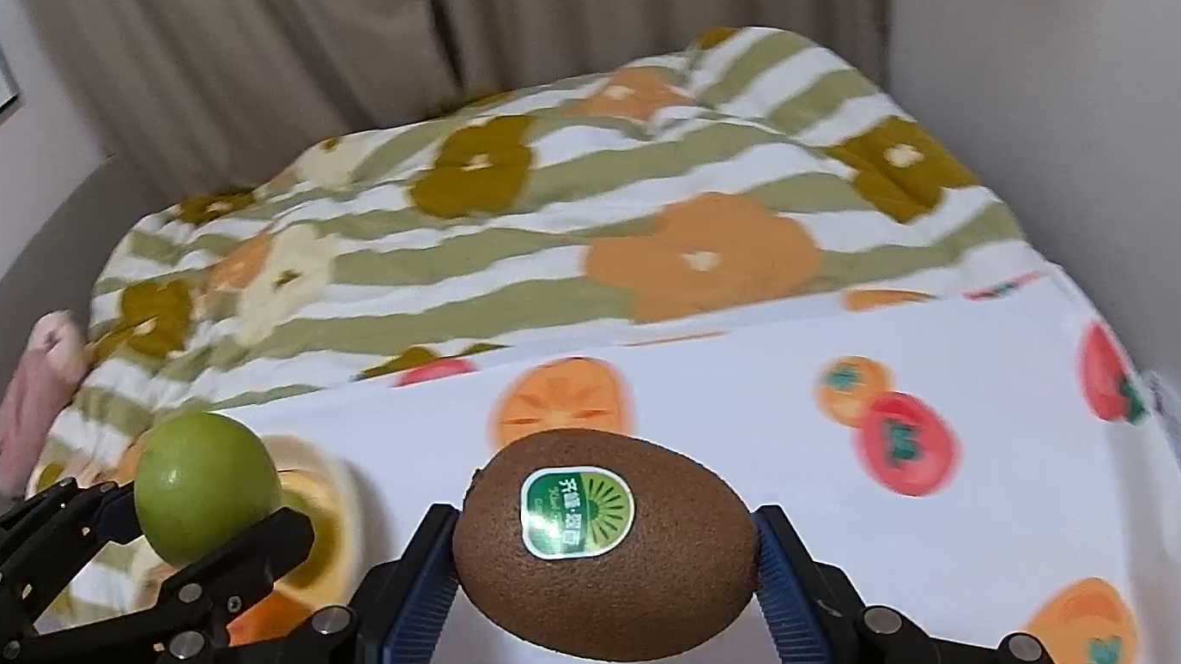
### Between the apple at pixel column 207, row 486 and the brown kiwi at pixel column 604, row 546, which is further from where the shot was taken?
The apple.

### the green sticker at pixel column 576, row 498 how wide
21 mm.

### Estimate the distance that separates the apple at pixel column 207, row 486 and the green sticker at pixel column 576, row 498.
112 mm.

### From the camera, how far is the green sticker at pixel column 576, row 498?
94 mm.

